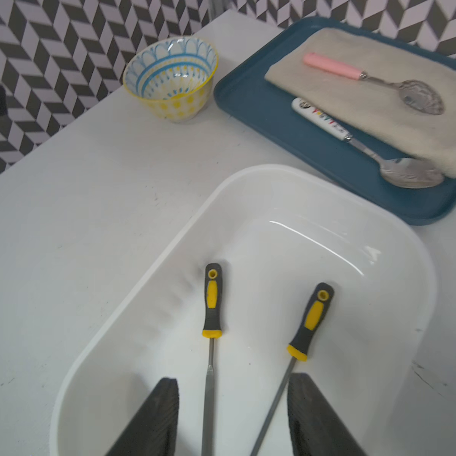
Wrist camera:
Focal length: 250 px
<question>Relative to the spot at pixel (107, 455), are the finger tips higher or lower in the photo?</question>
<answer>Higher</answer>
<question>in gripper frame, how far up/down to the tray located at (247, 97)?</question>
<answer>8.9 cm up</answer>
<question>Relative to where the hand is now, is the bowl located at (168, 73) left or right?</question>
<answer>Left</answer>
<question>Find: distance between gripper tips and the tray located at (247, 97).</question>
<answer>33.1 cm</answer>
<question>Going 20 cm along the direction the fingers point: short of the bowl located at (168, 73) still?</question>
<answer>Yes</answer>
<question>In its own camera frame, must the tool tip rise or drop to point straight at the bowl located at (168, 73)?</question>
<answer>Up</answer>
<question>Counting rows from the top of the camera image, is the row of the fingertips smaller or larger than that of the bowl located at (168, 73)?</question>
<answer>Larger</answer>
